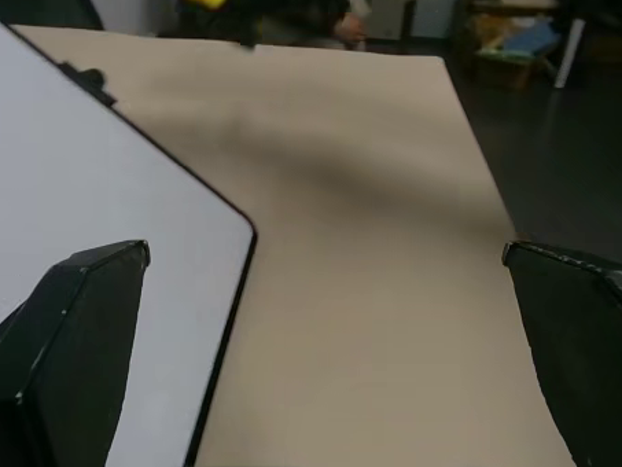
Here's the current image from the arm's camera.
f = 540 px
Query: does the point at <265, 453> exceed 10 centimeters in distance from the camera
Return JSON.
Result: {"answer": true}
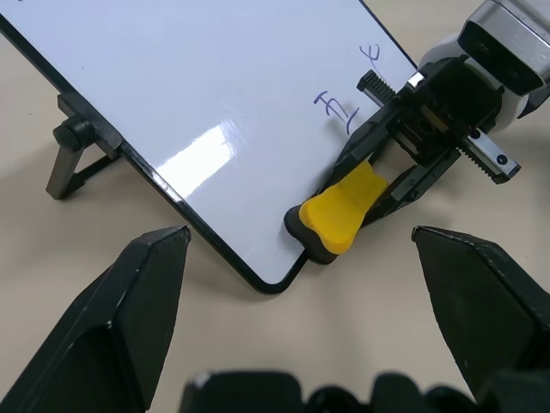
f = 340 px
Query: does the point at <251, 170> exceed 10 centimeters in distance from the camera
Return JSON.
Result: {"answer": true}
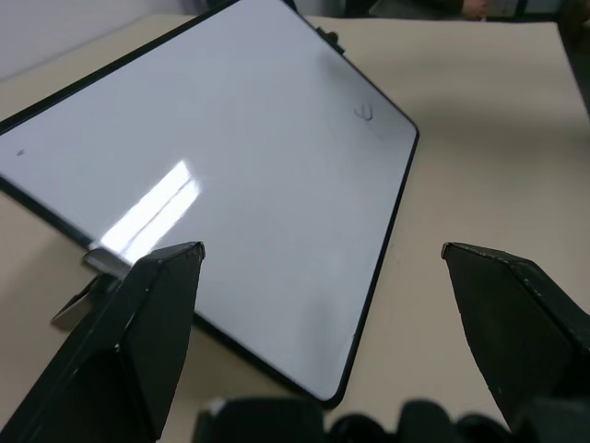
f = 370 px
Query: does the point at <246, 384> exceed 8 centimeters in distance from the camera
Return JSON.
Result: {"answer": true}
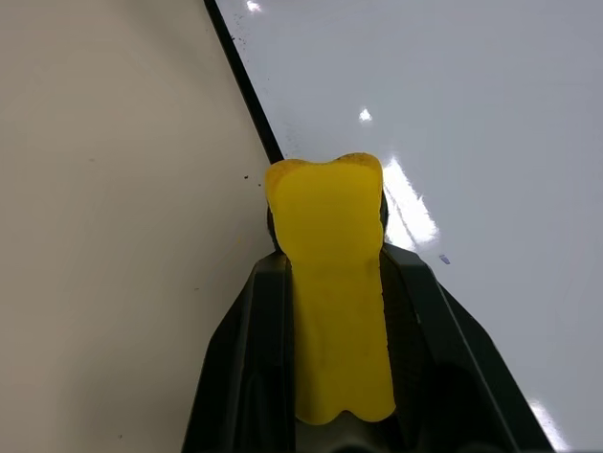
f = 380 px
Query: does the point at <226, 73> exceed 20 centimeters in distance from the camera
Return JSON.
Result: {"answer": false}
